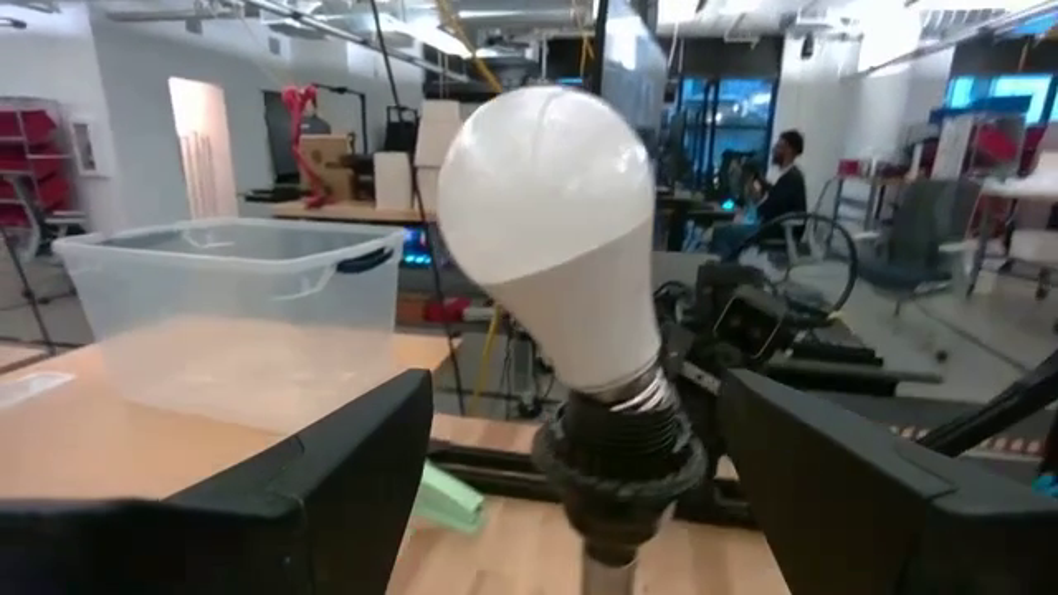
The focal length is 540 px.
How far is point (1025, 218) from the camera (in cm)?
417.1
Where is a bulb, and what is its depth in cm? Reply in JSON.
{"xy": [546, 182], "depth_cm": 13.2}
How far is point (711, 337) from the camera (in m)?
0.48
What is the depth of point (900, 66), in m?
4.99
